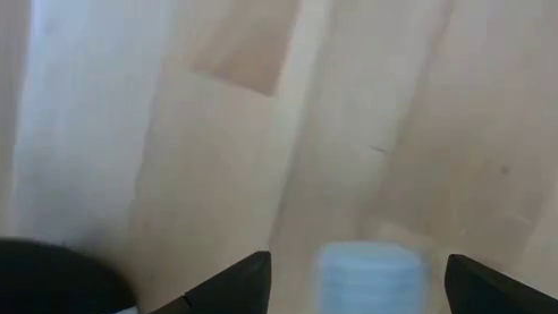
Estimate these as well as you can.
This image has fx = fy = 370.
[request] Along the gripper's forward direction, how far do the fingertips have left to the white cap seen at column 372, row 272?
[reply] 0.7 cm
